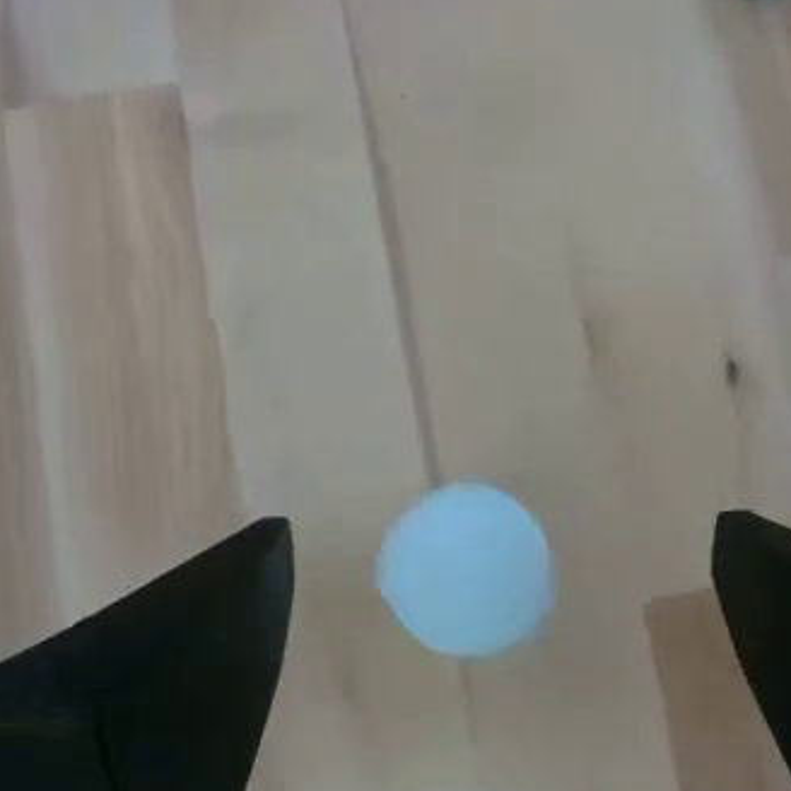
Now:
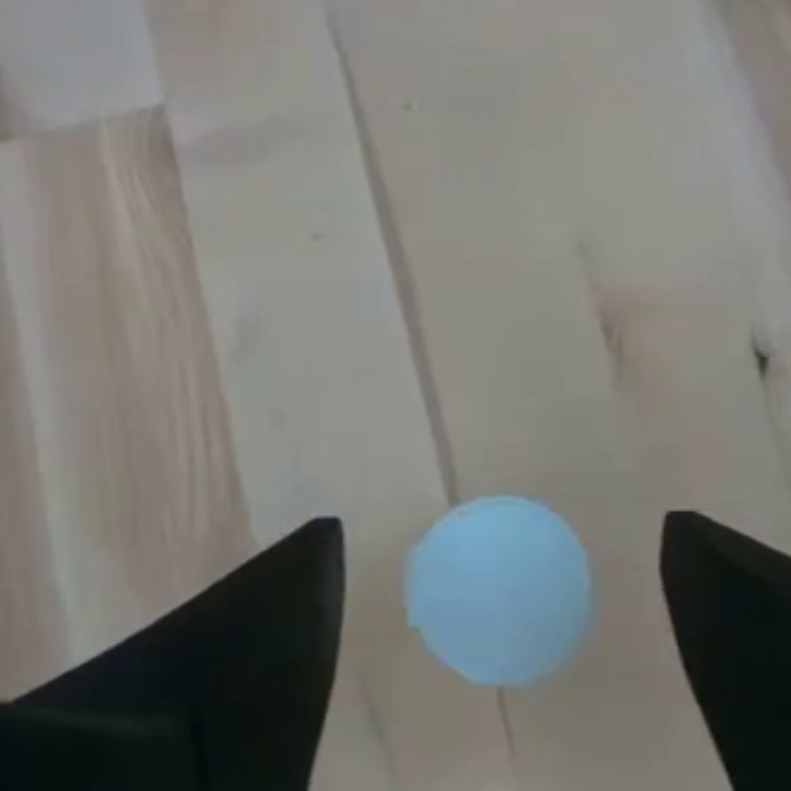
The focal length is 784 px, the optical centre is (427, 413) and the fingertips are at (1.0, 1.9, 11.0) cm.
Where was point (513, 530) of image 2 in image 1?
[484, 515]
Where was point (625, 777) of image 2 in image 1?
[575, 744]
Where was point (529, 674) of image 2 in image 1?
[494, 647]
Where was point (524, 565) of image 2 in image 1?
[493, 548]
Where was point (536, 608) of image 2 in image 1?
[501, 589]
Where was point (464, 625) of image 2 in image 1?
[434, 601]
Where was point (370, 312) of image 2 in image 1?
[365, 300]
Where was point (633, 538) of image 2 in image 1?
[600, 530]
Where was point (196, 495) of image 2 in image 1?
[190, 466]
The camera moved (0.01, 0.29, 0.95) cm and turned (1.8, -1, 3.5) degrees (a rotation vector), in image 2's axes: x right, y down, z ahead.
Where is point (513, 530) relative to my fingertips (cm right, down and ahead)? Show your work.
Same point in image 1: (484, 515)
Lens distortion: small
Corrected for the turn = (484, 515) rotated by (-1.8, 1, -3.5) degrees = (505, 536)
Disparity in x = 505 - 513 = -8 px, too small to triangulate
Depth by eye ≈ 11.0 cm
Right of the camera = (x - centre x) · depth / focal length = (513 - 427) · 11.0 / 784 = 1.2 cm
Down from the camera = (y - centre y) · depth / focal length = (530 - 413) · 11.0 / 784 = 1.6 cm
From the fingertips = (right, down, depth) - fingertips = (1.2, 1.6, 11.0) - (1.0, 1.9, 11.0) = (0.2, -0.3, 0.0) cm
If I closed now, would that point be between the fingertips? yes
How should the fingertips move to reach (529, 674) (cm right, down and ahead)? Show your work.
Same point in image 1: (494, 647)
Lens distortion: small
Corrected for the turn = (494, 647) rotated by (-1.8, 1, -3.5) degrees = (524, 670)
Disparity in x = 524 - 529 = -5 px, too small to triangulate
Depth by eye ≈ 10.7 cm
Right of the camera = (x - centre x) · depth / focal length = (529 - 427) · 10.7 / 784 = 1.4 cm
Down from the camera = (y - centre y) · depth / focal length = (674 - 413) · 10.7 / 784 = 3.6 cm
From the fingertips = (right, down, depth) - fingertips = (1.4, 3.6, 10.7) - (1.0, 1.9, 11.0) = (0.4, 1.7, -0.3) cm
If I closed now, would that point be between the fingertips? maybe
